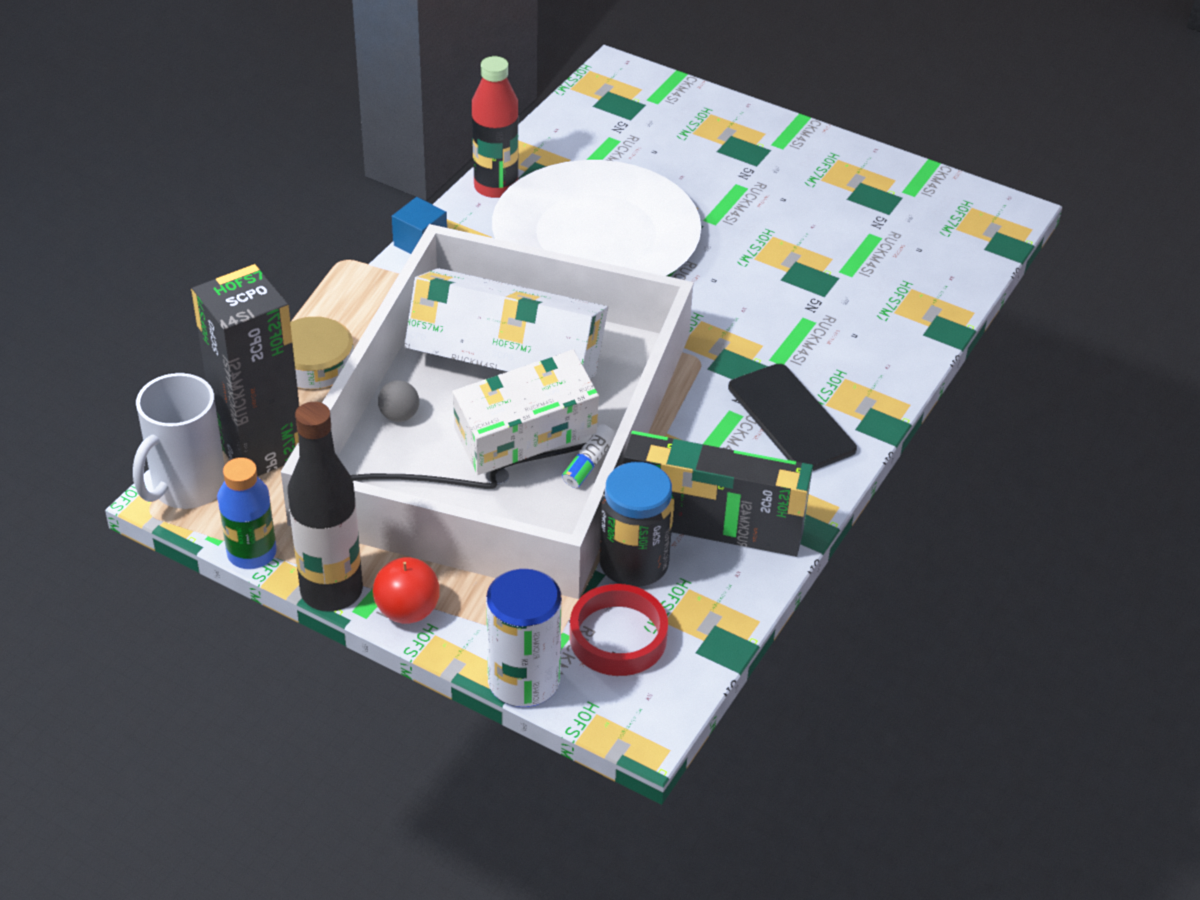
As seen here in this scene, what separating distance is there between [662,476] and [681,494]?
6.6cm

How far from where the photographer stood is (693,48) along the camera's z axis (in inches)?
153.90

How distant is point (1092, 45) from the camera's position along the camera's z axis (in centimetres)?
395.7

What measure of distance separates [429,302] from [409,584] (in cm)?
36.1

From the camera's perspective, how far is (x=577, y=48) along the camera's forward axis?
12.787 ft

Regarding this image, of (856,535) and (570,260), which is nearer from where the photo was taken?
(570,260)

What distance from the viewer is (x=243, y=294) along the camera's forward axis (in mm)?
1839

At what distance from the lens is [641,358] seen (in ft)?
6.86

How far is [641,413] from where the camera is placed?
195.0cm

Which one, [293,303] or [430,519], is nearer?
[430,519]

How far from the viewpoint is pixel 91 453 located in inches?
120.41

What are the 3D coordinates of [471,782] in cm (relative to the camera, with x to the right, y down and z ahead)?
(-17.4, 45.1, 263.8)

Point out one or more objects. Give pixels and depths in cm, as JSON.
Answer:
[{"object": "ball", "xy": [398, 401], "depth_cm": 198.2}]

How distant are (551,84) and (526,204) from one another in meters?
1.60

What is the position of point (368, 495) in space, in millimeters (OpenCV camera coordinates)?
(-219, 43, 1841)

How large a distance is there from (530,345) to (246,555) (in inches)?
14.55

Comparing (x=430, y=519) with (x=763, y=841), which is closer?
(x=430, y=519)

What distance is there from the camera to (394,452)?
77.99 inches
